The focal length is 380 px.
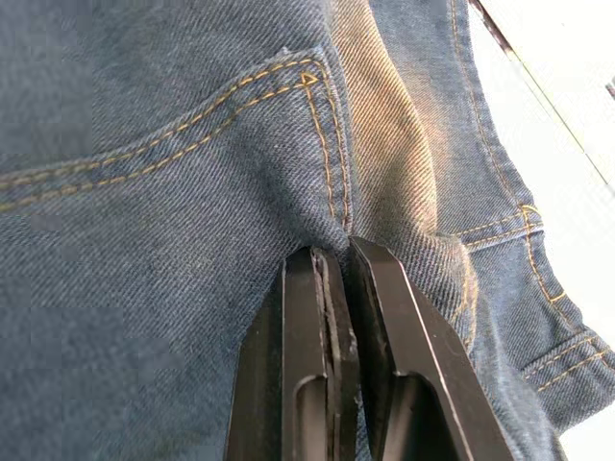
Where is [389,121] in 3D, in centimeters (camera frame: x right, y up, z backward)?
(2.6, 3.4, -12.0)

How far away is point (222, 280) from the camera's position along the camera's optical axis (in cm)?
9.4

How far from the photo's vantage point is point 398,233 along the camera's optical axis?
0.102 meters

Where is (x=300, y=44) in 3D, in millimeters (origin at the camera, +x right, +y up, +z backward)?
(-2, 46, -94)

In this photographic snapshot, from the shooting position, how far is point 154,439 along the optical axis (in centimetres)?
8.6

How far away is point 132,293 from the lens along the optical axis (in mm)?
87

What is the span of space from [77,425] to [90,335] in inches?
0.76

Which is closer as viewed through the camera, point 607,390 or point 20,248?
point 20,248

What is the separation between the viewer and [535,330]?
0.429ft

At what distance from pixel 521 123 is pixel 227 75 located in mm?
140

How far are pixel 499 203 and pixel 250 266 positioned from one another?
108mm

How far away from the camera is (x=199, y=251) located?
9.4 centimetres

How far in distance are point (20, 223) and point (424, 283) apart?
95mm

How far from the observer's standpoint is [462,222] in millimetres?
142

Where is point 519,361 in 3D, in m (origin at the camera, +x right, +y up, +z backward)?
(0.072, -0.045, -0.125)

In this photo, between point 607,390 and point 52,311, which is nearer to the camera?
point 52,311

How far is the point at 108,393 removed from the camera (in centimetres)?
8.3

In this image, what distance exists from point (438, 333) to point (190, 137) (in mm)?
72

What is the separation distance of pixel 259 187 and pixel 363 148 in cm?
3.9

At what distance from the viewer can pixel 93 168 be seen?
0.288ft

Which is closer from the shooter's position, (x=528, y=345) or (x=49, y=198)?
(x=49, y=198)
